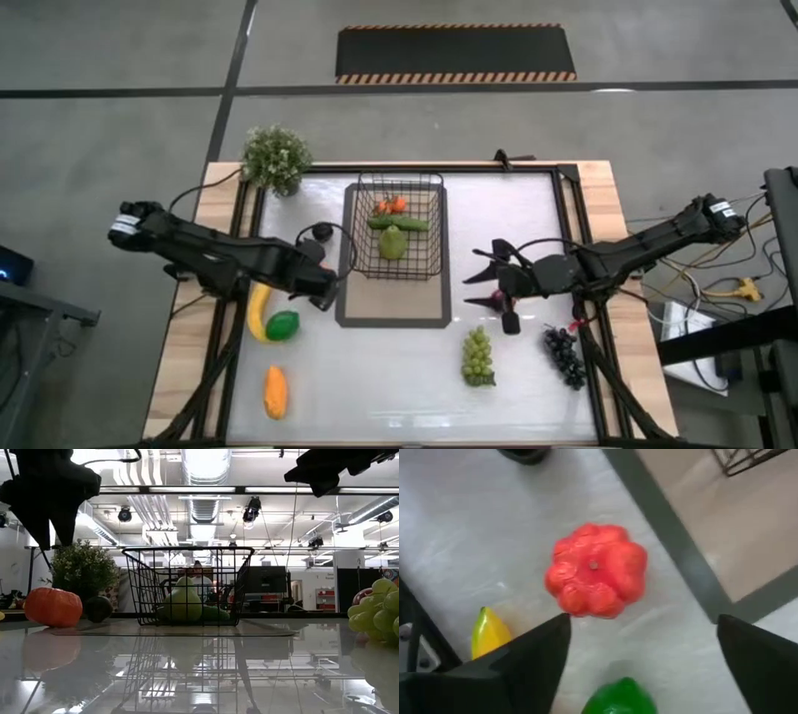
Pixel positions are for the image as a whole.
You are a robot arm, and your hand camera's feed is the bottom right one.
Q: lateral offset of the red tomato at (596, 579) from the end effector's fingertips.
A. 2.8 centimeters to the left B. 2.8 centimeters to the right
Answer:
A. 2.8 centimeters to the left
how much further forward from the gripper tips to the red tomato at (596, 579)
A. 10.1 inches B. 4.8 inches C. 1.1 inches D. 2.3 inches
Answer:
D. 2.3 inches
